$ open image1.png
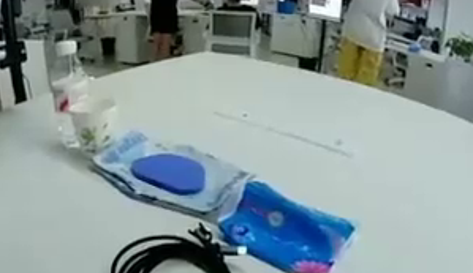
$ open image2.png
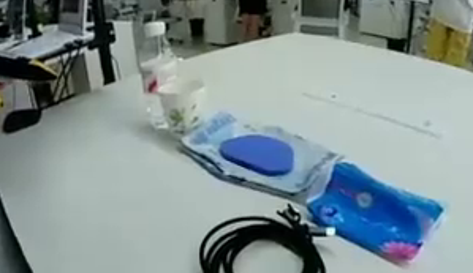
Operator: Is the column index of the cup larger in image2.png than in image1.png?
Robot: yes
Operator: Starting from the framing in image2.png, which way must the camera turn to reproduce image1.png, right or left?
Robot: right
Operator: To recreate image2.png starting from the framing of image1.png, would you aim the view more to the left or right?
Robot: left
